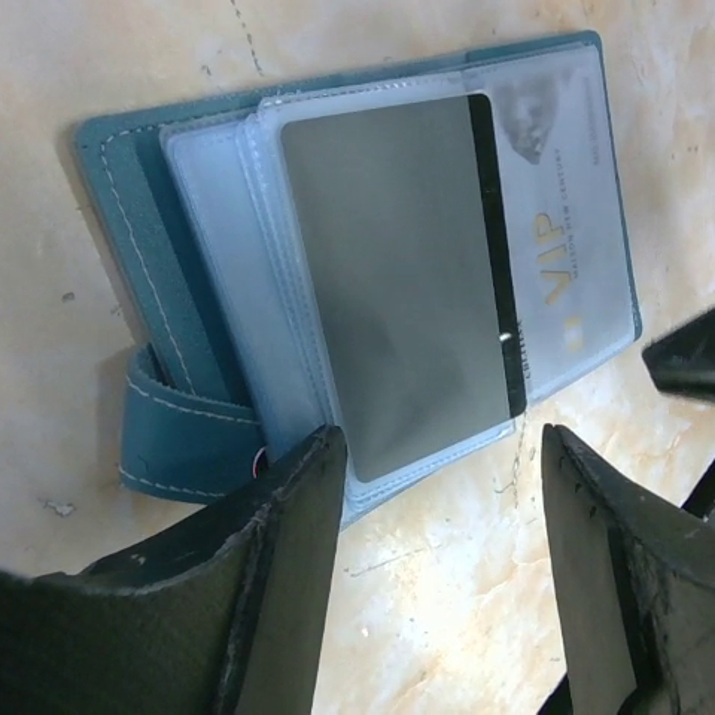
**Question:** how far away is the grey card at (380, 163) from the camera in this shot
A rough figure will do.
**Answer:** 14 centimeters

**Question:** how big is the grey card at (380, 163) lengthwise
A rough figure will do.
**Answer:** 8 centimeters

